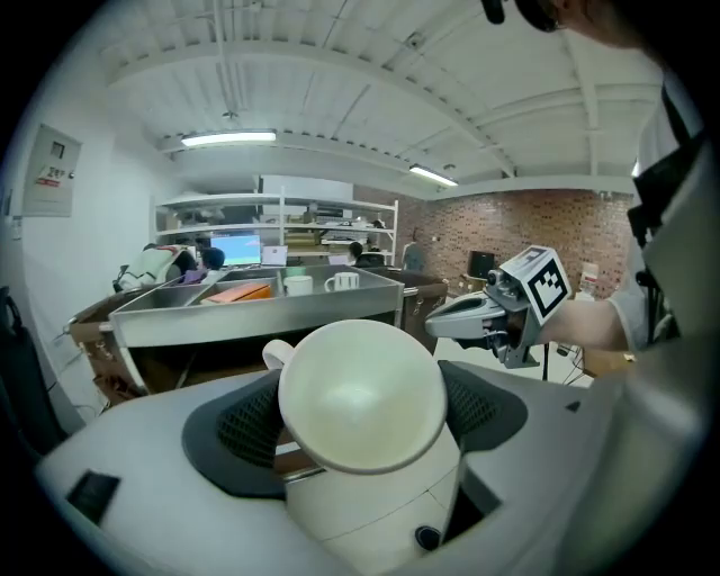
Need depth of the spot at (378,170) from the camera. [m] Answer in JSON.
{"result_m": 3.219}

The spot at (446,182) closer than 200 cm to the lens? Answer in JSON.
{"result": false}

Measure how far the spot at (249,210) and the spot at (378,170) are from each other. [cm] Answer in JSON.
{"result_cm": 313.5}

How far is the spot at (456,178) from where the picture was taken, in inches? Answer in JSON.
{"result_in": 131.7}

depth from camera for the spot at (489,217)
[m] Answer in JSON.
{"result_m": 2.847}

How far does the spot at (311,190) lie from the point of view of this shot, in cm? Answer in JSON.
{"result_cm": 487.9}

